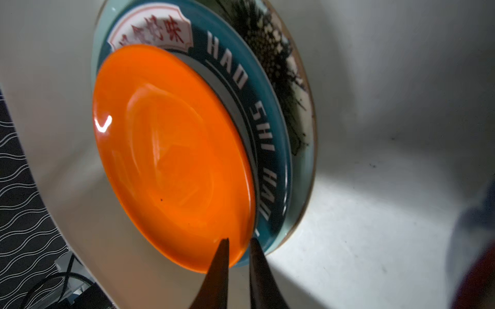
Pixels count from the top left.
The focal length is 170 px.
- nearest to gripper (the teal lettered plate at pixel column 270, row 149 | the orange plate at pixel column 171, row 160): The teal lettered plate.
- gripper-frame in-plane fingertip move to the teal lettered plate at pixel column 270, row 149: 1.7 cm to the right, 4.9 cm up.
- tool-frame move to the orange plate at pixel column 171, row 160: 4.9 cm to the left, 2.3 cm up, 5.2 cm forward.
